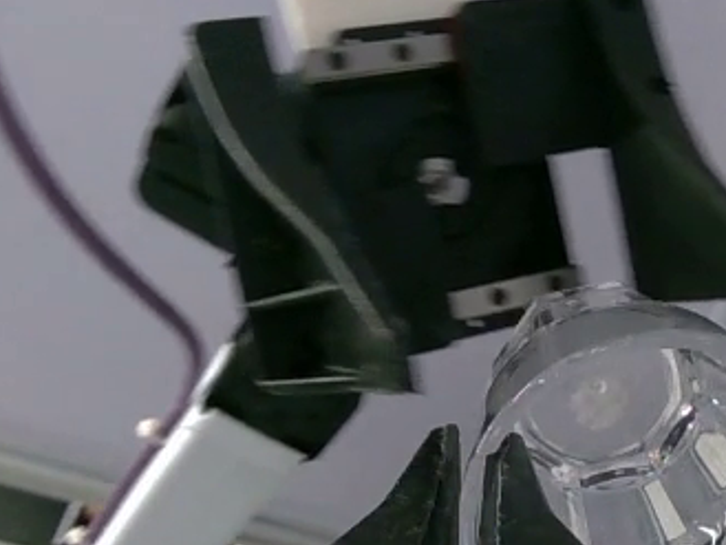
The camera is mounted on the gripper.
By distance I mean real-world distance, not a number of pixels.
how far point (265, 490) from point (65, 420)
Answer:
0.48 m
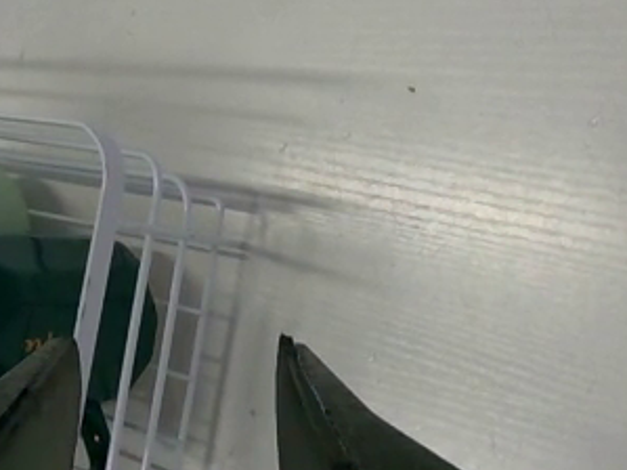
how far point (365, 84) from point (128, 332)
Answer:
0.15 m
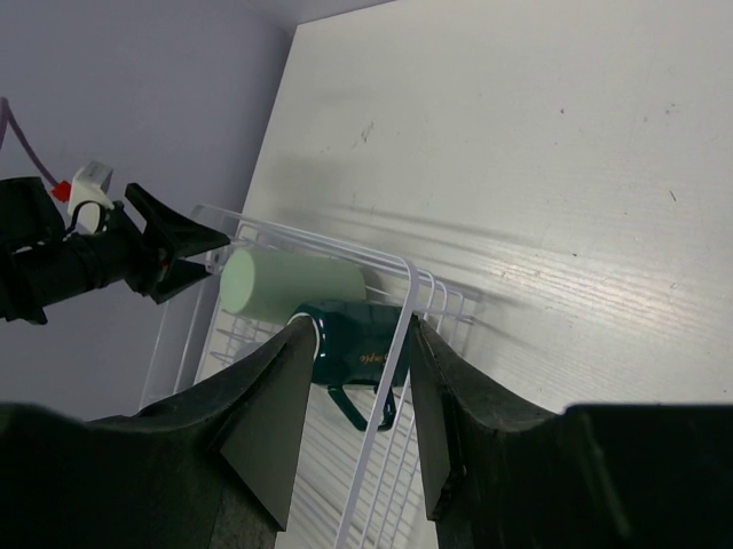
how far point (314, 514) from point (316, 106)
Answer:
0.53 m
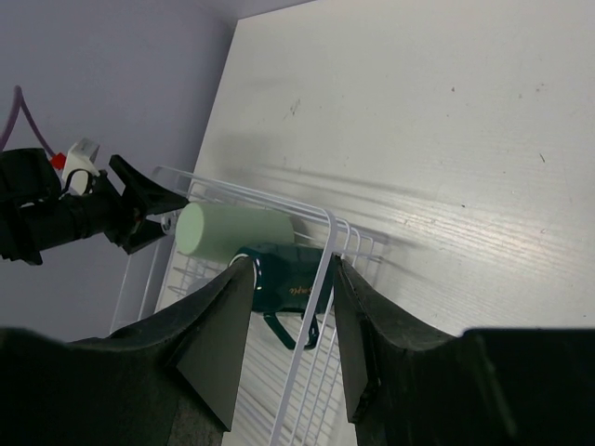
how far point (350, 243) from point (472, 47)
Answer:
0.25 m
